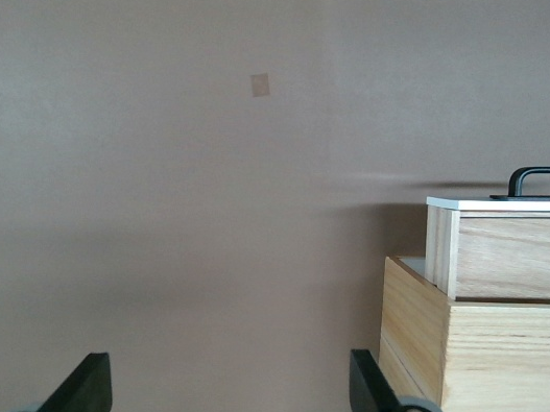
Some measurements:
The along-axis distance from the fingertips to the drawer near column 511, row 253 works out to 9.9 inches.
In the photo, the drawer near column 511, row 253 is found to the right of the gripper.
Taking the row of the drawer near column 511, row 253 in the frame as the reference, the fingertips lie below it.
